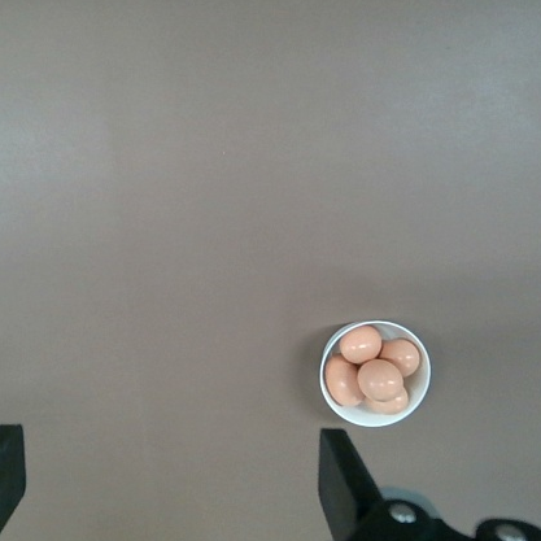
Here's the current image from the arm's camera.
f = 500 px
Q: How wide does the egg at <340, 374> measure?
A: 3.4 cm
Q: From the egg at <340, 374>, how far is the white bowl at <360, 415>?
A: 5.1 cm
Q: What is the longest dimension of the egg at <340, 374>?
A: 5.3 cm
